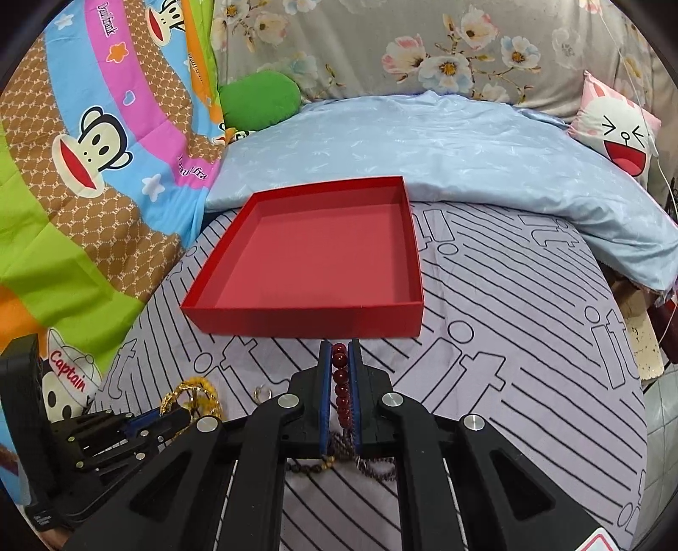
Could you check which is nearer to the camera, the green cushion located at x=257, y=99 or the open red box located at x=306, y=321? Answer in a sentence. In the depth comparison of the green cushion located at x=257, y=99 and the open red box located at x=306, y=321, the closer one is the open red box.
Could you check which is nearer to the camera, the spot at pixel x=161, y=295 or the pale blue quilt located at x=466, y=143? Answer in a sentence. In the depth comparison of the spot at pixel x=161, y=295 and the pale blue quilt located at x=466, y=143, the closer one is the spot at pixel x=161, y=295.
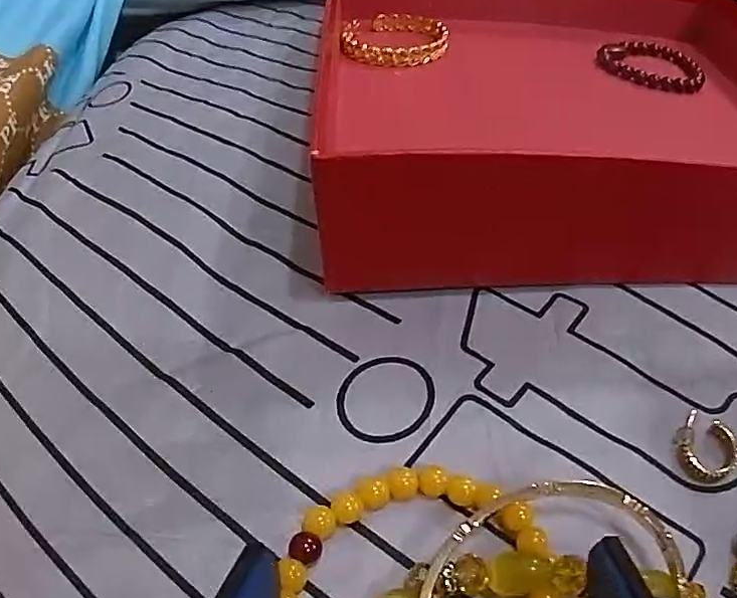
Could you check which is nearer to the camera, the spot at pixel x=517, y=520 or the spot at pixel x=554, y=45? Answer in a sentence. In the depth comparison of the spot at pixel x=517, y=520 and the spot at pixel x=554, y=45, the closer one is the spot at pixel x=517, y=520.
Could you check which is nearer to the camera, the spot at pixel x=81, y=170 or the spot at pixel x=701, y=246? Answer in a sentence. In the depth comparison of the spot at pixel x=81, y=170 and the spot at pixel x=701, y=246, the closer one is the spot at pixel x=701, y=246.
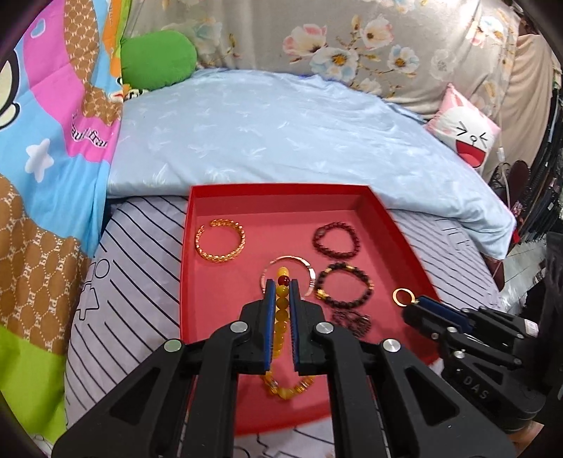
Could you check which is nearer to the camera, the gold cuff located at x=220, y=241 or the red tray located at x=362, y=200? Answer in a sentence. In the depth comparison of the gold cuff located at x=220, y=241 and the red tray located at x=362, y=200, the closer one is the gold cuff.
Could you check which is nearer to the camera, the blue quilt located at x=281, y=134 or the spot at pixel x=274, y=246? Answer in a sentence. In the depth comparison of the blue quilt located at x=281, y=134 and the spot at pixel x=274, y=246, the closer one is the spot at pixel x=274, y=246.
